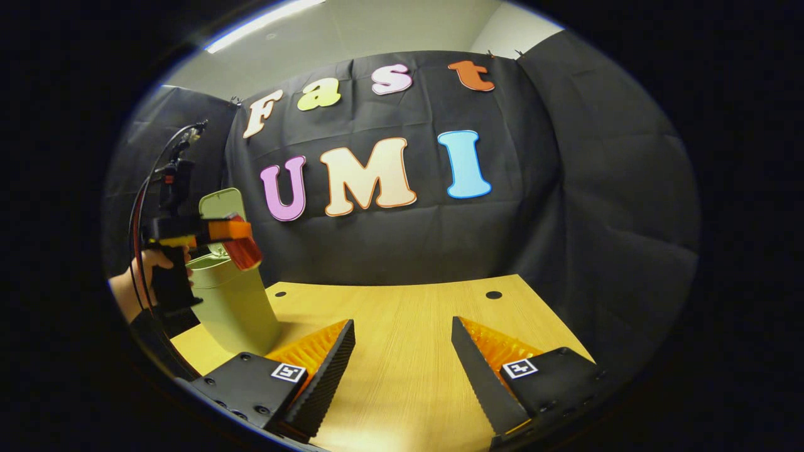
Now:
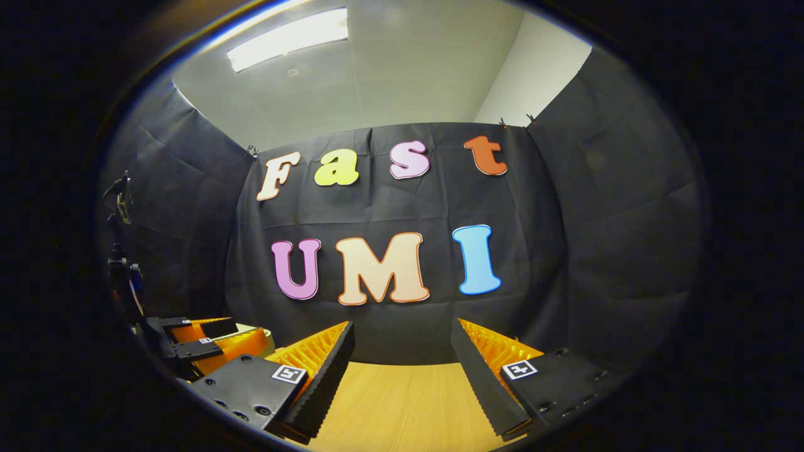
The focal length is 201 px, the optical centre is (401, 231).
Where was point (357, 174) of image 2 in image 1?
[339, 95]
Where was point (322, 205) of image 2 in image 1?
[306, 126]
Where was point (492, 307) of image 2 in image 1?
[483, 215]
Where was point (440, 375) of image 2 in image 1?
[432, 295]
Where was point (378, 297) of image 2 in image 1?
[364, 204]
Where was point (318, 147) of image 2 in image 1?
[300, 82]
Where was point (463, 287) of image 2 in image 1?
[451, 191]
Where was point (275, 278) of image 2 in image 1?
[265, 204]
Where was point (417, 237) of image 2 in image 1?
[401, 141]
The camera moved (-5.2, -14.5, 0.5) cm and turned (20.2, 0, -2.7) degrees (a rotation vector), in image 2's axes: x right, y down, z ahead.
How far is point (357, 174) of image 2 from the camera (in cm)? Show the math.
In image 1: (339, 95)
Lens distortion: too large to triangulate
Estimated depth ~ 92.9 cm
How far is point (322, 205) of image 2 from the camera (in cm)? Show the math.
In image 1: (306, 126)
Lens distortion: too large to triangulate
Estimated depth ~ 88.6 cm
